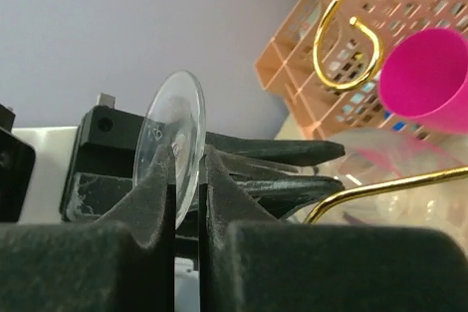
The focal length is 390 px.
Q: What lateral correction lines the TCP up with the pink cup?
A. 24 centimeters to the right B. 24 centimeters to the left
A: A. 24 centimeters to the right
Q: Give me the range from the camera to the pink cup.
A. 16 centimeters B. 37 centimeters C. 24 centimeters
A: B. 37 centimeters
